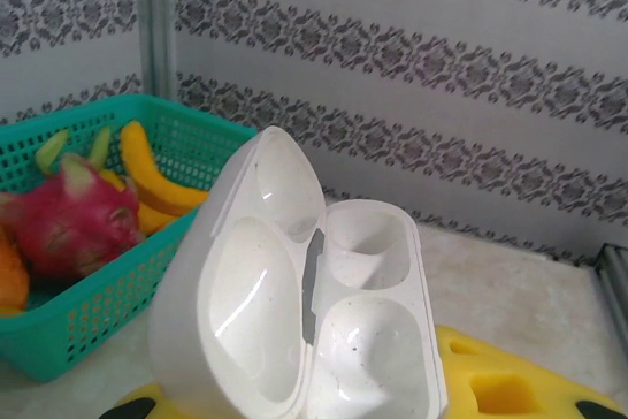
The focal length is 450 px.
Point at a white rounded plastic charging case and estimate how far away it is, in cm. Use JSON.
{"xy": [292, 314], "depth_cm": 6.5}
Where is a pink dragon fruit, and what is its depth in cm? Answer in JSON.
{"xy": [73, 223], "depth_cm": 38.8}
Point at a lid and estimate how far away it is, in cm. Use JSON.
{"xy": [231, 320], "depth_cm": 5.5}
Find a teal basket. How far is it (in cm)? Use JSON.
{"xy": [44, 341], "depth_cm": 30.9}
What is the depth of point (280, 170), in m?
0.086
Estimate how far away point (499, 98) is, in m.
0.615
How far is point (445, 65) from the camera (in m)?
0.613
